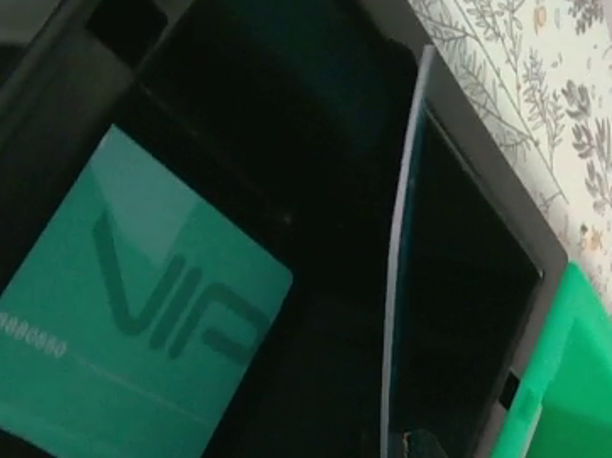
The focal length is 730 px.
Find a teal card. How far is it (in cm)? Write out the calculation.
Location: (122, 332)
Edge pixels: (49, 454), (211, 206)
Size in pixels = √((211 - 49)² + (454 - 206)²) = 296 px
Physical size ≈ 5.9 cm
Distance = focal length · physical size / size in pixels = 730 · 5.9 / 296 = 14.6 cm
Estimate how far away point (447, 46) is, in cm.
25.5
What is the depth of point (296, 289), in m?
0.19
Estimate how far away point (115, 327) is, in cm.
14.8
